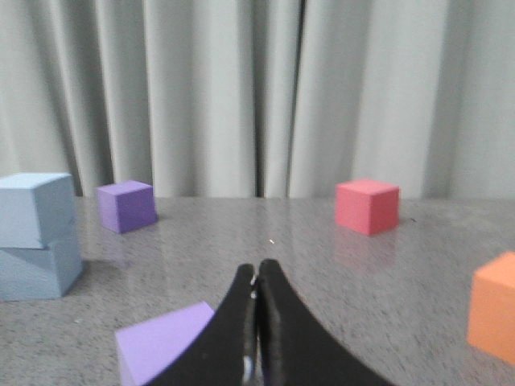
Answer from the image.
(1) If this photo were rotated 90 degrees clockwise, would the orange cube at (492, 299) end up above or below the purple cube at (125, 203)?
Solution: Below
(2) Relative to the orange cube at (492, 299), is the camera's pointing error a rightward one?
Solution: No
(3) If the arm must approach the red cube at (367, 203) from the side without crossing over the purple cube at (125, 203) in the image, should it come from the right or left?
Solution: Right
